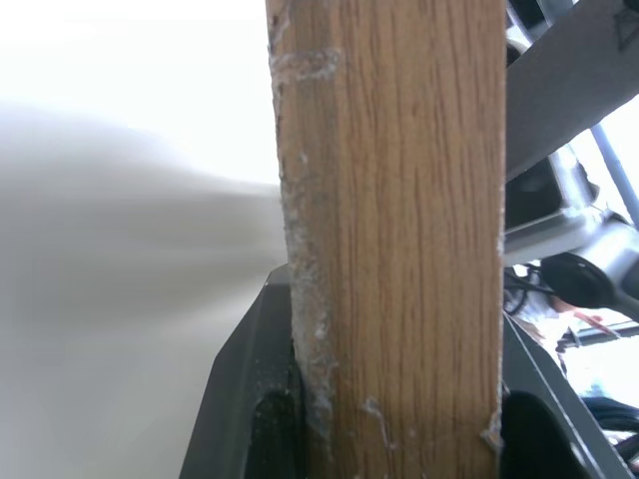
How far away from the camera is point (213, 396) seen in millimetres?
59

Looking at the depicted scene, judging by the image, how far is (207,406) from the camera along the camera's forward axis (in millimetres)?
58

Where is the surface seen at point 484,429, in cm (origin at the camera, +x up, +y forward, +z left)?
(-2.8, 5.9, -2.5)

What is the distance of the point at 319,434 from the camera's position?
0.06 m

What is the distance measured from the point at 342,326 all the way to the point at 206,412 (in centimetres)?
2.4

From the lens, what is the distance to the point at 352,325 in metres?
0.06

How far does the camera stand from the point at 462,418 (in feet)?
0.19

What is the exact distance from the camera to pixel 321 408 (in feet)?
0.19

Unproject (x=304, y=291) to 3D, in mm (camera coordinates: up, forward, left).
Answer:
(-7, 58, 2)

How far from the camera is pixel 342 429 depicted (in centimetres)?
5.9

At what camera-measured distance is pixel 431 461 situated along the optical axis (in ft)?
0.19

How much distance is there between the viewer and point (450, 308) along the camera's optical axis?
0.06 metres

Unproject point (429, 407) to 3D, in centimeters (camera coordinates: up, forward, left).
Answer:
(-2.5, 5.8, -1.6)
